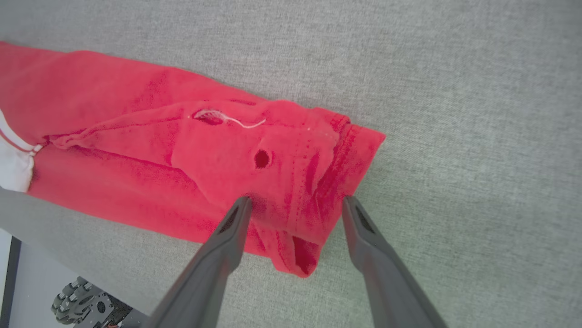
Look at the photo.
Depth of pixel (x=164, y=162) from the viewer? 148 mm.
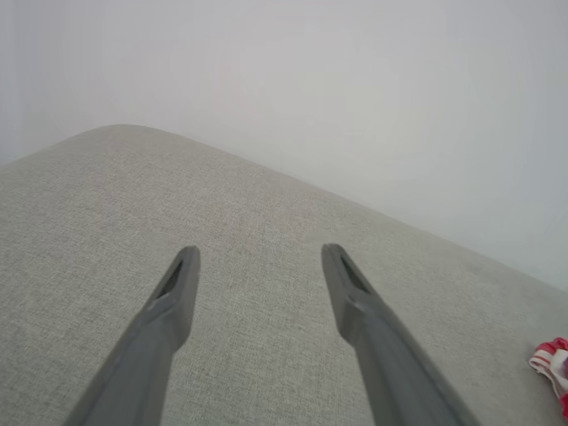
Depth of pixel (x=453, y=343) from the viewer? 274 mm.
